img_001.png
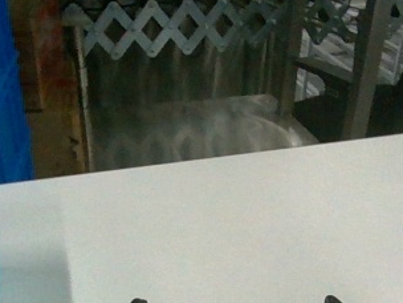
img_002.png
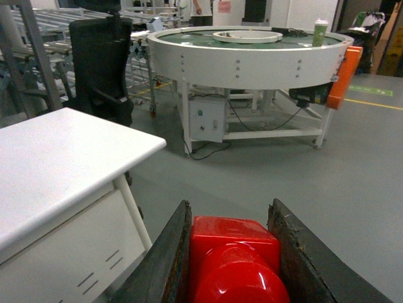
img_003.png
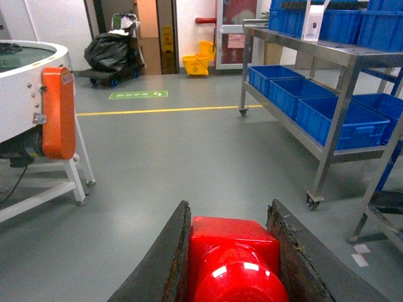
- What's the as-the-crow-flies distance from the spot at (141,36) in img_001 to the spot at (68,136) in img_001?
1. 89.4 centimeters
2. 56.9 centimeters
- 2.
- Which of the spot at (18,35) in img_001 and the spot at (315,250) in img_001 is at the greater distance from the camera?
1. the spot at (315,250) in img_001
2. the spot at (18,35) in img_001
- 2.
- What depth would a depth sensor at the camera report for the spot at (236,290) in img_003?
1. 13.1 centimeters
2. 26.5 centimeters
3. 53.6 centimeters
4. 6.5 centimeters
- 4.
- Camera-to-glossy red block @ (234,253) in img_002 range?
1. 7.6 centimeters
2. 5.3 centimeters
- 1.
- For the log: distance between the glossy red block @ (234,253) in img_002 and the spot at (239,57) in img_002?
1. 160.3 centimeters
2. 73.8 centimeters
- 1.
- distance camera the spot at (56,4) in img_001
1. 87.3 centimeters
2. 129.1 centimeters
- 2.
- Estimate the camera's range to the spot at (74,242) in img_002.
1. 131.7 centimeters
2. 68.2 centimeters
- 2.
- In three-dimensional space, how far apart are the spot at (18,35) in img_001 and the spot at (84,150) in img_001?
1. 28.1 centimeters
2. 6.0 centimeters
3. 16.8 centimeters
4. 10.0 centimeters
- 1.
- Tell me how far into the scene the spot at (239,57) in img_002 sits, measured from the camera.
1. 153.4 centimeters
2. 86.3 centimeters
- 1.
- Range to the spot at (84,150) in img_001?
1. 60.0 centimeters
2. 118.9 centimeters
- 2.
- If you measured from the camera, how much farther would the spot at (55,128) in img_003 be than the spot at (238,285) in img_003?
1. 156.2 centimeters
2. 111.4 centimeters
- 2.
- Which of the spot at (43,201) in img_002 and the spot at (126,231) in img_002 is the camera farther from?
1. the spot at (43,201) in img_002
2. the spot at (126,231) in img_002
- 2.
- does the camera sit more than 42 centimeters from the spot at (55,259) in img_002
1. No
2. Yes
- 2.
